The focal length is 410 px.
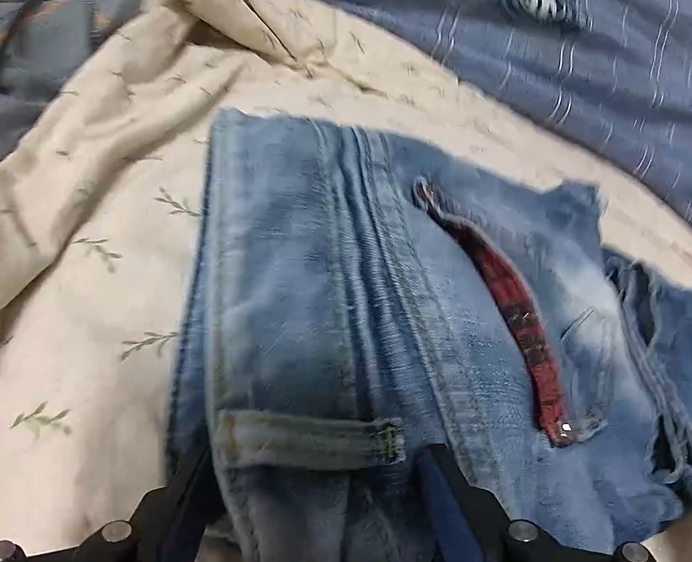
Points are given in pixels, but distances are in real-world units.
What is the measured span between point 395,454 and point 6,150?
22.8 centimetres

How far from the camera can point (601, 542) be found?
10.7cm

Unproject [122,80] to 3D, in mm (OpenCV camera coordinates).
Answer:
(-140, -139, 217)

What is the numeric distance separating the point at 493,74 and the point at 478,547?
494 millimetres

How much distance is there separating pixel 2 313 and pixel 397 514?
162mm

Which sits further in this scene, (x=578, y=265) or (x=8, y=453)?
(x=578, y=265)

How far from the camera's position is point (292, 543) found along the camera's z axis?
0.078 m

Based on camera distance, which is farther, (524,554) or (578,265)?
(578,265)

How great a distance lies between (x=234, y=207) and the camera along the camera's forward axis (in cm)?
12.3

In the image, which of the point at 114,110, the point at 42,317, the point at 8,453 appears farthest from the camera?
the point at 114,110

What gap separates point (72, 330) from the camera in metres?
0.128

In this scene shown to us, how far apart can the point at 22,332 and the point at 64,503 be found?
70mm

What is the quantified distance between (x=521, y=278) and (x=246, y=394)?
11.6cm

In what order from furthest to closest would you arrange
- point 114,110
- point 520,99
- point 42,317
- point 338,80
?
1. point 520,99
2. point 338,80
3. point 114,110
4. point 42,317

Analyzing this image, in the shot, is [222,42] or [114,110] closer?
[114,110]

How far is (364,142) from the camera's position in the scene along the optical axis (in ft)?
0.541

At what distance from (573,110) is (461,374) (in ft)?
1.578

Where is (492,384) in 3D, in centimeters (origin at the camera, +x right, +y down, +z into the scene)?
(4.6, 3.1, 11.9)

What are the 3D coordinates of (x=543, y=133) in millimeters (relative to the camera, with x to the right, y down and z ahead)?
(242, -190, 442)

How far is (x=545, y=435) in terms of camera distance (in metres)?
0.127

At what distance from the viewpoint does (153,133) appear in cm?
21.3

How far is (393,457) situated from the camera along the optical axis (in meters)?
0.094

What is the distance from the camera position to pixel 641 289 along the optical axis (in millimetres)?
226
